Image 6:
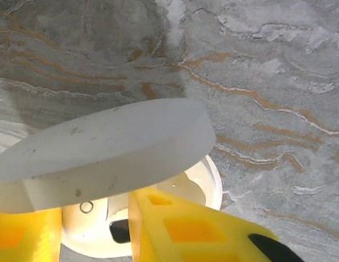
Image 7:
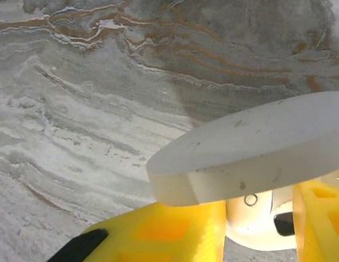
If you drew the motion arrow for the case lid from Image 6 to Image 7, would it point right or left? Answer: right
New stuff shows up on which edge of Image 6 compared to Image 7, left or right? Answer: right
